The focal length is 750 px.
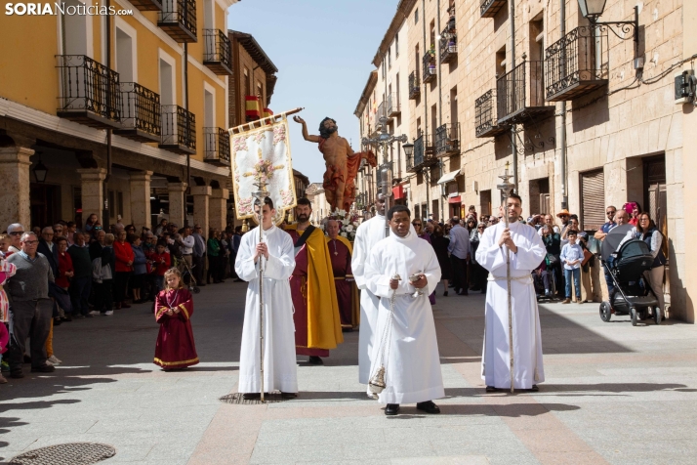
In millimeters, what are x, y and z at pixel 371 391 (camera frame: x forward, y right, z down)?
(5844, 178, 1234)

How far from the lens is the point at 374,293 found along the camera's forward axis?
6070mm

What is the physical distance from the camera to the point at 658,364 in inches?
303

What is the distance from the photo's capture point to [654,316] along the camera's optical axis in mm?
10664

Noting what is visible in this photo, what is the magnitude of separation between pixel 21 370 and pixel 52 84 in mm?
7300

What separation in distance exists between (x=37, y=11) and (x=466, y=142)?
45.2 ft

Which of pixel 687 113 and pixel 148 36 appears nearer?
pixel 687 113

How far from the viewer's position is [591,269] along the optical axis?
539 inches

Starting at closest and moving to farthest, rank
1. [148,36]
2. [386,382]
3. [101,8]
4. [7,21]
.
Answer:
1. [386,382]
2. [7,21]
3. [101,8]
4. [148,36]

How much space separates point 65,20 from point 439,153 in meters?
13.9

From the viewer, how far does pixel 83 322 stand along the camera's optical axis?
12812mm

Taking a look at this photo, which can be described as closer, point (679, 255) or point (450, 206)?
point (679, 255)

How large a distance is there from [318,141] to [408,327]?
7.33m

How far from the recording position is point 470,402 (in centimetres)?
631

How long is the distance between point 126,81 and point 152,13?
2.56 metres

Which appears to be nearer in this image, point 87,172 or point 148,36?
point 87,172

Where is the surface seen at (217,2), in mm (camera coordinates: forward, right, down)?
(25578, -4469, -7825)

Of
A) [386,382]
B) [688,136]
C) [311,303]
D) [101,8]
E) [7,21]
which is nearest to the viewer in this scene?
[386,382]

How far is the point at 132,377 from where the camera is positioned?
25.8ft

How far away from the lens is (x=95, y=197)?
52.6 ft

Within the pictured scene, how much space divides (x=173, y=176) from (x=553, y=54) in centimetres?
1160

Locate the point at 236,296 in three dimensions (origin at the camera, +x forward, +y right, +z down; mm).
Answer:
(17641, -2624, 1501)

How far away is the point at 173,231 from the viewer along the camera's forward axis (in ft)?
60.1
